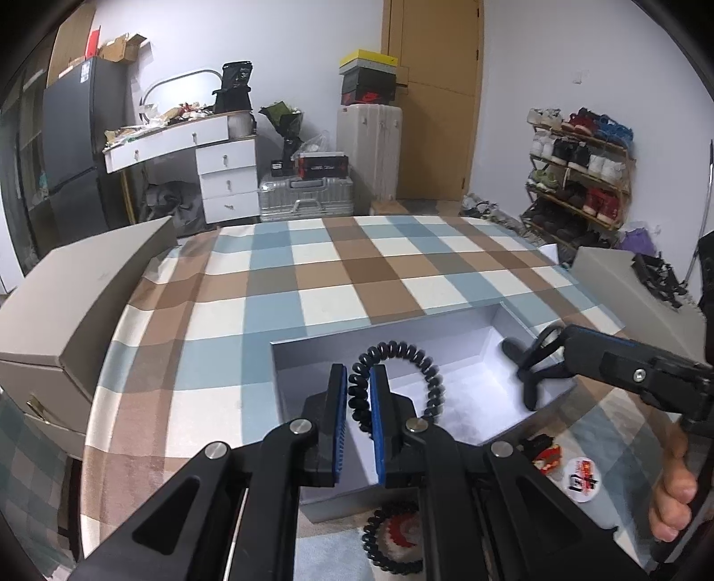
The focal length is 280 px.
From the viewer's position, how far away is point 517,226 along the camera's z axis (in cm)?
163.5

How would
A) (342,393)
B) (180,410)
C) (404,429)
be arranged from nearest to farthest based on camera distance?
(404,429) < (342,393) < (180,410)

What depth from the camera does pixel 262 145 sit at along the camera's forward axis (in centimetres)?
156.6

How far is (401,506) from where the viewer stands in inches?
5.19

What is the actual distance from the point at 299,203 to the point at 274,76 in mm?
1047

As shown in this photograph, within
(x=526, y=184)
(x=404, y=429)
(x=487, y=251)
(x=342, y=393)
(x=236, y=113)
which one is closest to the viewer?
(x=404, y=429)

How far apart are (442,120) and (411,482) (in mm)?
2390

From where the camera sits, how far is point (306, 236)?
0.442 meters

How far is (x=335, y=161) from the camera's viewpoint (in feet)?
3.965

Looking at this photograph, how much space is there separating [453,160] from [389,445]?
2458 millimetres

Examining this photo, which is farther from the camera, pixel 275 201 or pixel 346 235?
pixel 275 201

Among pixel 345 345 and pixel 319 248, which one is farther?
pixel 319 248

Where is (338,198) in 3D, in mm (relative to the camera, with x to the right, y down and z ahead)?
(-94, -535, 1307)

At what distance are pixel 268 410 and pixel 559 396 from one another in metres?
0.204

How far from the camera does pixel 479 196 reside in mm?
2091

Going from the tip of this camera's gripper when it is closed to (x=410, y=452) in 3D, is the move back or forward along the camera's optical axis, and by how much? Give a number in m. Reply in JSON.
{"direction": "back", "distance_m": 0.059}

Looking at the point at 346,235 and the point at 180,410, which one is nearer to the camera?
the point at 180,410

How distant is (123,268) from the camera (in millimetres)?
265

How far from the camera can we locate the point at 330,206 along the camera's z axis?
1.321 meters

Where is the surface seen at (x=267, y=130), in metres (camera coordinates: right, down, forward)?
(-0.607, -1.180, 1.509)

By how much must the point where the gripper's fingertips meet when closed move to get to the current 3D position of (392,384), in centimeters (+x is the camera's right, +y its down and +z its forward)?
(2.9, 2.8, 8.3)

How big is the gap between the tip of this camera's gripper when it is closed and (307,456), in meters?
0.062

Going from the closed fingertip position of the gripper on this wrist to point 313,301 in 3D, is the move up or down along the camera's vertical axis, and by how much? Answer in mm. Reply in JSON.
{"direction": "up", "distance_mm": 39}

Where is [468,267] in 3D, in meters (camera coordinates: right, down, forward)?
(0.167, -0.058, 0.388)

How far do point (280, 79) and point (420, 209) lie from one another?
1397mm

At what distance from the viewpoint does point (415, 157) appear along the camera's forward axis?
193.0cm

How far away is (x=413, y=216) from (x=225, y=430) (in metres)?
0.521
